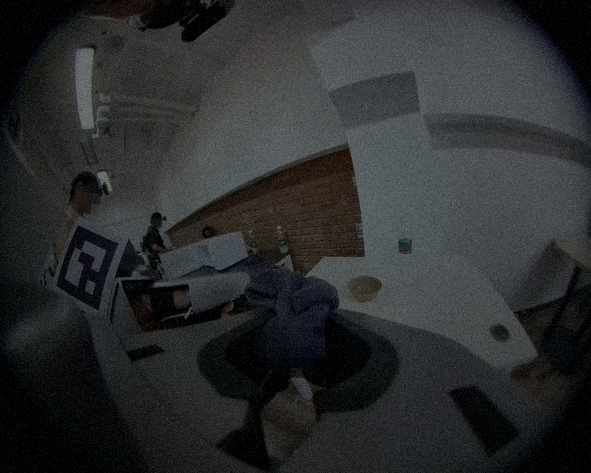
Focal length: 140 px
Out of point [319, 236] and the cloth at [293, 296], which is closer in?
cloth at [293, 296]

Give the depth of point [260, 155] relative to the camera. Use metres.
1.009

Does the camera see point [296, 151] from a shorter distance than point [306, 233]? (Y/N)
Y

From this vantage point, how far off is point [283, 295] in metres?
0.095

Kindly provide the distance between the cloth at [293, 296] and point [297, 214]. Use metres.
1.025

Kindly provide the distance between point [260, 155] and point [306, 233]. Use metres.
0.722

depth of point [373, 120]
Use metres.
0.534

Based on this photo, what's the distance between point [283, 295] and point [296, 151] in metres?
0.969

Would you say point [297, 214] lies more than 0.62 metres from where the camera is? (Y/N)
Y

